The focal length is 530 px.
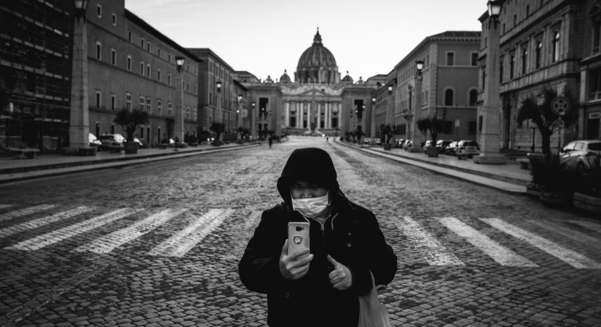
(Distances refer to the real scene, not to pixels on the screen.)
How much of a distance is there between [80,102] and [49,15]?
14.5 meters

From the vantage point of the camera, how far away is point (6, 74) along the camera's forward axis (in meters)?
34.8

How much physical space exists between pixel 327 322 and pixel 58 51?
43960mm

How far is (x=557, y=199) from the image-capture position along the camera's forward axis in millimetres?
12430

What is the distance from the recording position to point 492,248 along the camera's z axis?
780 centimetres

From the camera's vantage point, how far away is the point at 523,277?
20.4 ft

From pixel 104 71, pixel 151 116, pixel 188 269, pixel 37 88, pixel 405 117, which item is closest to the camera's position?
pixel 188 269

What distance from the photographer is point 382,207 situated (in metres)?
12.0

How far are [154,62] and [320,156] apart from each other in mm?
62427

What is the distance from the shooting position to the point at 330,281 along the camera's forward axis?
255 centimetres

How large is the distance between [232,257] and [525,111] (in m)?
25.1

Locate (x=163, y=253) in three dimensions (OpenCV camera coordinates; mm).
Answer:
(-1858, 1226, 7199)

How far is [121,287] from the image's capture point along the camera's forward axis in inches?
222

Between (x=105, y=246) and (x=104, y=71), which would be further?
(x=104, y=71)

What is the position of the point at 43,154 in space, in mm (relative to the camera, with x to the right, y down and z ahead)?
(-15938, -553, 32844)

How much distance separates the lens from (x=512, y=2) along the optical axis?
167 ft

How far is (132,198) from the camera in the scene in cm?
1313

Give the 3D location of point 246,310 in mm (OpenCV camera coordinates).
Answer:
(-511, 1393, 5039)

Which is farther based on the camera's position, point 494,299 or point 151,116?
point 151,116

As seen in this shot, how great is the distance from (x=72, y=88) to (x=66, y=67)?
14715 millimetres

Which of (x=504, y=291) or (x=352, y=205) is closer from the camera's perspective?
(x=352, y=205)

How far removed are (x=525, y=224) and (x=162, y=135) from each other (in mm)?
59095

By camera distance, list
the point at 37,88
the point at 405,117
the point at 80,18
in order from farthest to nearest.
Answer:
the point at 405,117, the point at 37,88, the point at 80,18
